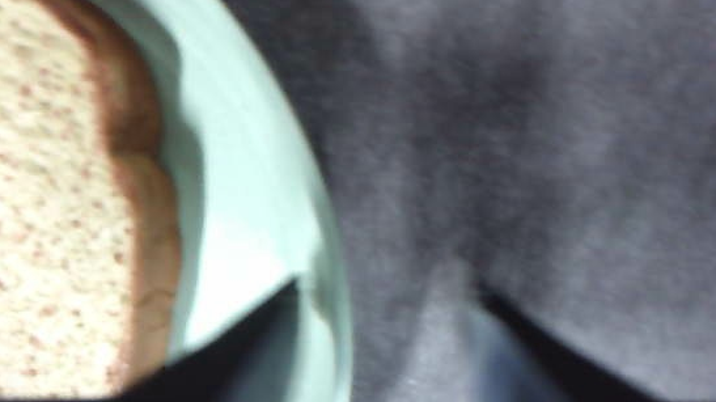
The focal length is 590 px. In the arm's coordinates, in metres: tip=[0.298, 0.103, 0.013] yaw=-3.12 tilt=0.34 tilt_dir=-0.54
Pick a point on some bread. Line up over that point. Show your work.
Bread: pixel (70, 231)
Going straight down, the gripper lands at: (384, 287)
Gap right in the image ≈ -0.070 m
Gap up in the image ≈ 0.012 m
Image right, in the arm's axes = (cos(yaw), sin(yaw)) = (cos(-3.12), sin(-3.12)) = (-1.000, -0.022)
Image up, in the arm's axes = (-sin(yaw), cos(yaw)) = (0.022, -1.000)
Move = gap right · image right + gap up · image up = -0.070 · (-1.000, -0.022) + 0.012 · (0.022, -1.000) = (0.070, -0.010) m
Target = tip + move = (0.298, 0.103) + (0.070, -0.010) = (0.368, 0.093) m
Distance to move = √(0.070² + (-0.010)²) = 0.071 m
Lined up to begin with (within 0.02 m)? 0.071 ≥ 0.02, so no
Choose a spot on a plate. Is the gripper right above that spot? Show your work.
Plate: pixel (257, 220)
Going straight down, the gripper lands at: (384, 287)
Gap right in the image ≈ -0.033 m
Gap up in the image ≈ 0.013 m
Image right, in the arm's axes = (cos(yaw), sin(yaw)) = (cos(-3.12), sin(-3.12)) = (-1.000, -0.022)
Image up, in the arm's axes = (-sin(yaw), cos(yaw)) = (0.022, -1.000)
Move = gap right · image right + gap up · image up = -0.033 · (-1.000, -0.022) + 0.013 · (0.022, -1.000) = (0.033, -0.012) m
Target = tip + move = (0.298, 0.103) + (0.033, -0.012) = (0.331, 0.091) m
Distance to move = √(0.033² + (-0.012)²) = 0.035 m
Lined up (within 0.02 m)? 0.035 ≥ 0.02, so no
